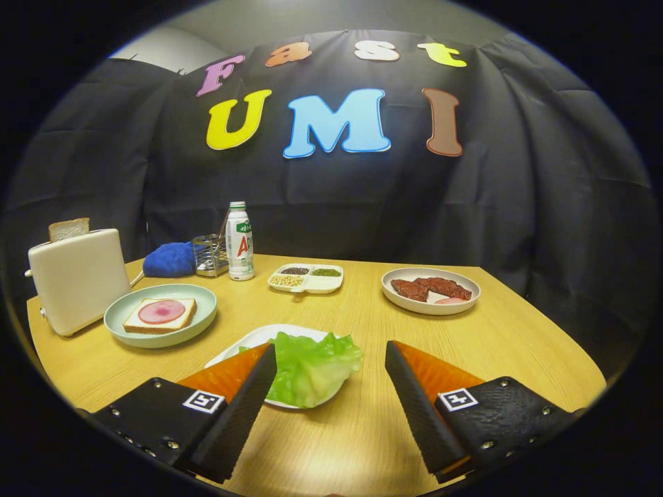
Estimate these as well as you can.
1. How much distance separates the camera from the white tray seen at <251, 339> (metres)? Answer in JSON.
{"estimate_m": 0.253}
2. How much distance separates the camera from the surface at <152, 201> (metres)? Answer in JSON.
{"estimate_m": 0.881}
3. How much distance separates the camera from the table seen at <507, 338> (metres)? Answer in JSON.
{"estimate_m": 0.233}
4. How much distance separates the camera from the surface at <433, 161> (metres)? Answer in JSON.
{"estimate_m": 0.617}
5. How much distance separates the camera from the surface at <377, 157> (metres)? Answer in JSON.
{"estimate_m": 0.635}
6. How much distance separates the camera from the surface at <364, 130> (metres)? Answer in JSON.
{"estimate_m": 0.619}
